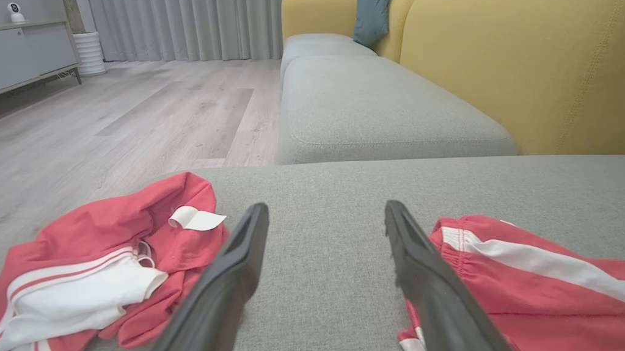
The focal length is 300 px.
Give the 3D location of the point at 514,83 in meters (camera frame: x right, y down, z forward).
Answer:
(0.521, -0.240, 0.746)

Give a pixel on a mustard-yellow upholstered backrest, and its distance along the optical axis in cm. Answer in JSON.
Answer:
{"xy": [545, 63], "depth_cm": 64.9}

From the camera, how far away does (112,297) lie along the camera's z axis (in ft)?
0.72

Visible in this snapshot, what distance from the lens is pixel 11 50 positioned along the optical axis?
191.4 centimetres

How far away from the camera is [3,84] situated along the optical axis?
73.29 inches

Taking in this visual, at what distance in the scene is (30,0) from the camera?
2.48 metres

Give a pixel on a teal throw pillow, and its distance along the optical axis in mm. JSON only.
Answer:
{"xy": [375, 2], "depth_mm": 1753}

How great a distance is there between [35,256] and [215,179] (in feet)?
0.75

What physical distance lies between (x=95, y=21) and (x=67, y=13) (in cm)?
76.5

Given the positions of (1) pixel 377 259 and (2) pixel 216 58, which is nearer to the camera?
(1) pixel 377 259

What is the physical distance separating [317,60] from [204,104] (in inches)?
39.99

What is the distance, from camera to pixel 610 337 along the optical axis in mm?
185

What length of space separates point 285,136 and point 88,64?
303.4 centimetres

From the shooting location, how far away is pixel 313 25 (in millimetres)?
2708

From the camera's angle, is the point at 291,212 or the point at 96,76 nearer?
the point at 291,212

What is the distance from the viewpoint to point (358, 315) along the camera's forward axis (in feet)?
0.78

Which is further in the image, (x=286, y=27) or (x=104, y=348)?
(x=286, y=27)

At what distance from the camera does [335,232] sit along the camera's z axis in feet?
1.06

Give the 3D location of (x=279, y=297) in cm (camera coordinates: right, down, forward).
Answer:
(-2.8, 10.5, 25.5)
